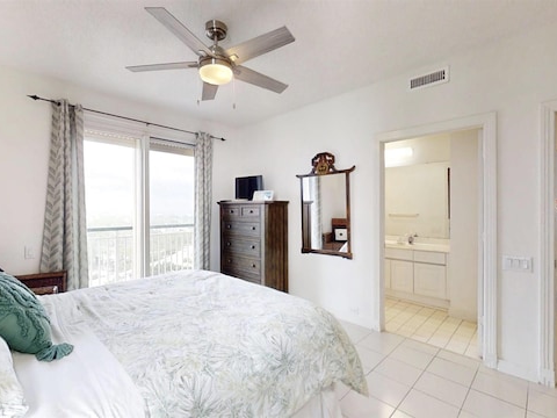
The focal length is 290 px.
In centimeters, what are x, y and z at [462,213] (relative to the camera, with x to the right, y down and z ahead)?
(211, 5, 346)

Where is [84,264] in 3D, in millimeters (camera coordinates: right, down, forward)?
(-2076, 587, 3025)

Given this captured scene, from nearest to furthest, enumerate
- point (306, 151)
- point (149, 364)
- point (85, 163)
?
point (149, 364) → point (85, 163) → point (306, 151)

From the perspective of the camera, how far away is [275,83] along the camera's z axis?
2190 millimetres

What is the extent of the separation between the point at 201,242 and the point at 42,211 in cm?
184

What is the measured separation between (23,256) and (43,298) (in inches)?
52.9

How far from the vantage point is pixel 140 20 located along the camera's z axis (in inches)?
80.0

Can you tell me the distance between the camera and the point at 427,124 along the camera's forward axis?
2.82 metres

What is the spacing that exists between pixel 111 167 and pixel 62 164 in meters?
0.61

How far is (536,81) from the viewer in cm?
230

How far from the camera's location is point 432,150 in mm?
4187

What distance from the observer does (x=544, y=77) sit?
227cm

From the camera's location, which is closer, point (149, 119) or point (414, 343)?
point (414, 343)

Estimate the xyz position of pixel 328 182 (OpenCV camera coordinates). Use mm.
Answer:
(620, -326, 3658)

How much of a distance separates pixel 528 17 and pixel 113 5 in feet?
9.45

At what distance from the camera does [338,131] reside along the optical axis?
3.54 metres

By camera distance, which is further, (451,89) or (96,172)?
(96,172)

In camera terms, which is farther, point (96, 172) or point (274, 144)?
point (274, 144)

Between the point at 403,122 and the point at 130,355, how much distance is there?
2991 millimetres

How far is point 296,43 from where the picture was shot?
2.35 meters

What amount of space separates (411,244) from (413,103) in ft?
7.07

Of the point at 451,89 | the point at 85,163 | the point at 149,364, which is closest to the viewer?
the point at 149,364

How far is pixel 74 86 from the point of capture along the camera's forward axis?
3068 mm
